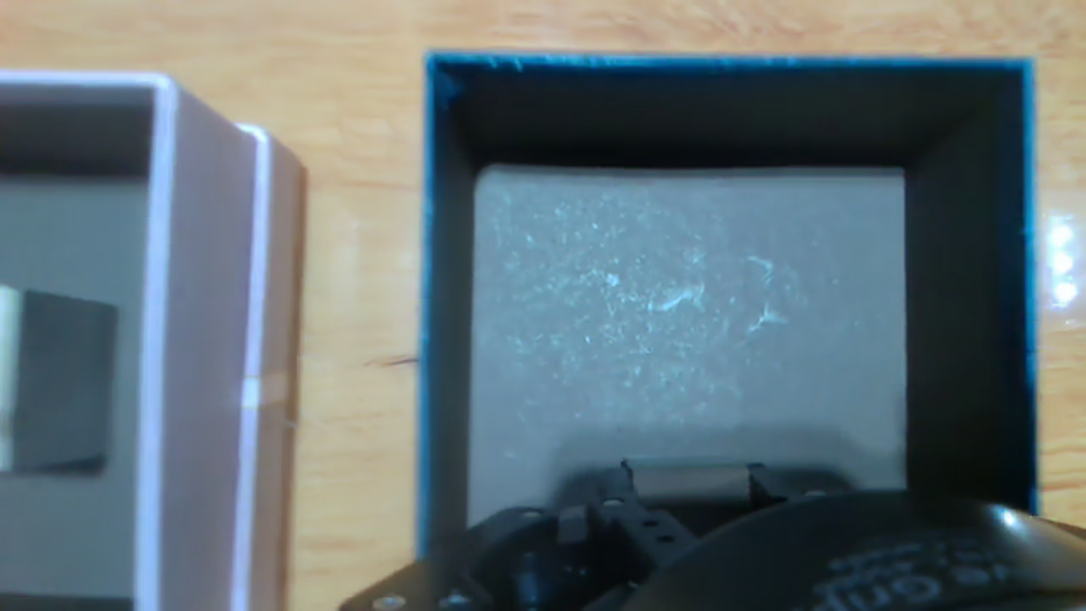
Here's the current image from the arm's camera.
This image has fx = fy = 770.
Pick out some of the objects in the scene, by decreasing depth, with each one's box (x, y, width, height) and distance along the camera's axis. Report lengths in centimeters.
1. white box: [0, 71, 304, 540]; 25.4 cm
2. dark gray block: [468, 166, 438, 357]; 25.2 cm
3. blue square box: [419, 53, 618, 499]; 21.5 cm

